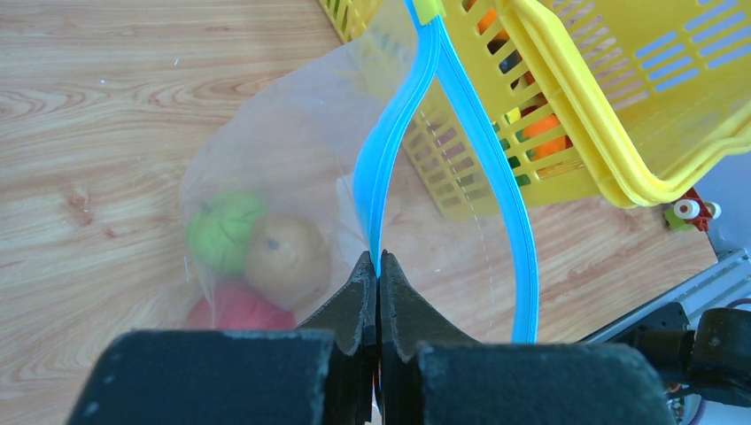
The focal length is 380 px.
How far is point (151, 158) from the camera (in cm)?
33.9
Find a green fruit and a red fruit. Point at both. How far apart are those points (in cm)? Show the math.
Green fruit: at (217, 234), depth ≈ 32.4 cm
Red fruit: at (238, 310), depth ≈ 32.3 cm
Difference across the image ≈ 6.7 cm
Depth difference = 32.4 - 32.3 = 0.1 cm
Straight-line distance = √(difference across the image² + depth difference²) = √(6.7² + 0.1²) = 6.7 cm
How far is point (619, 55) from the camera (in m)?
0.44
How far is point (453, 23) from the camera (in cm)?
26.6
